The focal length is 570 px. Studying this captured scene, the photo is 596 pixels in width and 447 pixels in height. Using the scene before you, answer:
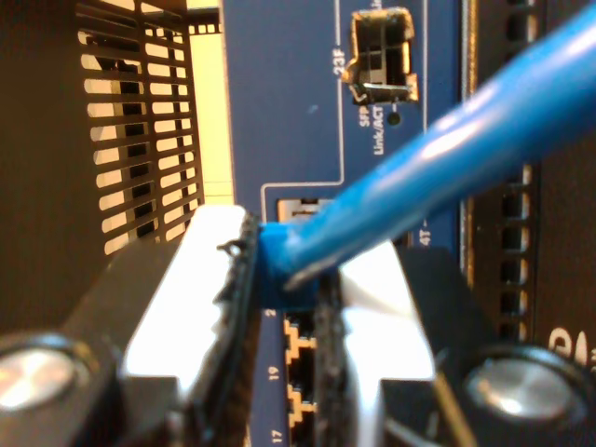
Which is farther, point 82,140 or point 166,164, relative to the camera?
point 166,164

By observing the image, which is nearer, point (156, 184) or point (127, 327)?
point (127, 327)

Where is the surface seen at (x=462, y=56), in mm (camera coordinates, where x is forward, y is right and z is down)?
(98, 27, -28)

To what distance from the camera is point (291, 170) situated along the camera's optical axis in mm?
110

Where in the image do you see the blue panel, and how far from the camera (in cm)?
(280,92), 10.7 cm

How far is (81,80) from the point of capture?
1.070 feet

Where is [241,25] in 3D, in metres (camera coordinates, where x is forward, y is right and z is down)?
(0.105, -0.012, -0.036)

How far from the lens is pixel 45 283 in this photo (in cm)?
29.4

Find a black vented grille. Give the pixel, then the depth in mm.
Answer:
(141,139), 400 mm

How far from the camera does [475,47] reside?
9.2 cm

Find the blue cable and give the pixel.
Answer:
[447,139]

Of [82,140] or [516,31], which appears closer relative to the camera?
[516,31]

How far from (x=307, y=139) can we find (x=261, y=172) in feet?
0.038

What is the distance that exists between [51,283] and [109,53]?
15.0 centimetres

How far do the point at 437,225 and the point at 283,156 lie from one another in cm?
3.2

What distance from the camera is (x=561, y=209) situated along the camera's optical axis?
9.5cm

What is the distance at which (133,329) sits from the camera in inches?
2.84

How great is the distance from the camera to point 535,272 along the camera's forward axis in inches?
3.87

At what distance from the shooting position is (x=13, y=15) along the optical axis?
26.9 centimetres

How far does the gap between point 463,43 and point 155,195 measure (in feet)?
1.171
